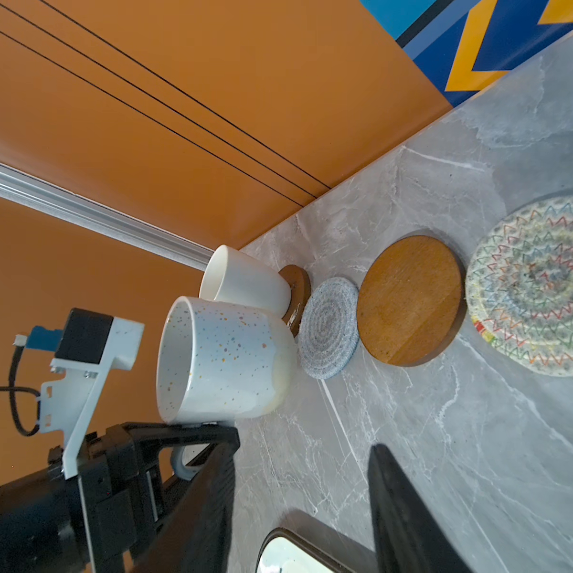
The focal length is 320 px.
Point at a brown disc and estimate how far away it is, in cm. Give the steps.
Pixel: (410, 297)
Endpoints: (402, 239), (417, 364)
Size in the image = sqrt((417 - 402)^2 + (364 - 239)^2) = 126 px
True size: about 10.8 cm
Depth = focal length * true size / size in the image = 320 * 10.8 / 126 = 27.4 cm
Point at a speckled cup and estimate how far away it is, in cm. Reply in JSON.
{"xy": [228, 351], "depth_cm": 23.3}
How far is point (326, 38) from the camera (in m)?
0.304
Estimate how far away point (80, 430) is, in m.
0.194
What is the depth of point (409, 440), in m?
0.247
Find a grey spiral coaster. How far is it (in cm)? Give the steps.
Pixel: (327, 337)
Endpoints: (327, 280), (329, 378)
Size in the image = sqrt((329 - 327)^2 + (378 - 280)^2) = 98 px
True size: about 10.8 cm
Depth = focal length * true size / size in the image = 320 * 10.8 / 98 = 35.3 cm
